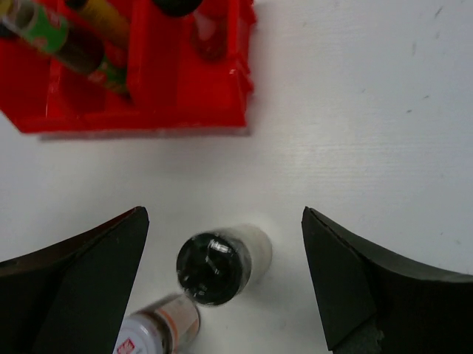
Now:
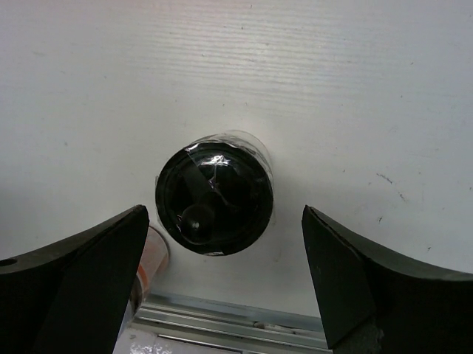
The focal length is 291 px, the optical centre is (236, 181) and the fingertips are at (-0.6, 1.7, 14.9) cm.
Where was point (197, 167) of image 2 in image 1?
[199, 248]
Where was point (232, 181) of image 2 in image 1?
[220, 257]
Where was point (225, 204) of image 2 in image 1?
[215, 271]
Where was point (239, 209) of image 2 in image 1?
[222, 275]
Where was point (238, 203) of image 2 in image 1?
[222, 270]
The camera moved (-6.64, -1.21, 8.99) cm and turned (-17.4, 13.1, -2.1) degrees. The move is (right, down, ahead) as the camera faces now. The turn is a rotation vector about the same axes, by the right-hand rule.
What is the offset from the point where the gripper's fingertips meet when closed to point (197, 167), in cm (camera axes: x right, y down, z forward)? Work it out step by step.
In image 1: (199, 248)
Lens distortion: small
With the camera's turn undone = (199, 248) rotated by (17.4, -13.1, 2.1) degrees = (128, 157)
Disparity in x = 128 - 197 = -69 px
Pixels from centre = 128 - 236 = -108 px
Depth = (focal length · move right - pixels from centre · move ahead) / disparity = (291 · (-6.64) - (-108) · 8.99) / (-69) = (-1932.24 - (-970.92)) / (-69) = -961.32 / (-69) = 13.9 cm
Right of the camera = (x - centre x) · depth / focal length = (197 - 236) · 13.9 / 291 = -1.9 cm
Down from the camera = (y - centre y) · depth / focal length = (167 - 181) · 13.9 / 291 = -0.7 cm
Offset = (right, down, depth) - fingertips = (-1.9, -0.7, 13.9) - (-0.6, 1.7, 14.9) = (-1.3, -2.4, -1.0) cm
Between the fingers? no
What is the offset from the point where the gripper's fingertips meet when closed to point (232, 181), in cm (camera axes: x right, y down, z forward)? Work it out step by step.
In image 1: (220, 257)
Lens distortion: small
With the camera's turn undone = (220, 257) rotated by (17.4, -13.1, 2.1) degrees = (151, 166)
Disparity in x = 151 - 232 = -81 px
Pixels from centre = 151 - 236 = -85 px
Depth = (focal length · move right - pixels from centre · move ahead) / disparity = (291 · (-6.64) - (-85) · 8.99) / (-81) = (-1932.24 - (-764.15)) / (-81) = -1168.09 / (-81) = 14.4 cm
Right of the camera = (x - centre x) · depth / focal length = (232 - 236) · 14.4 / 291 = -0.2 cm
Down from the camera = (y - centre y) · depth / focal length = (181 - 181) · 14.4 / 291 = 0.0 cm
Offset = (right, down, depth) - fingertips = (-0.2, 0.0, 14.4) - (-0.6, 1.7, 14.9) = (0.4, -1.7, -0.5) cm
Between the fingers? maybe
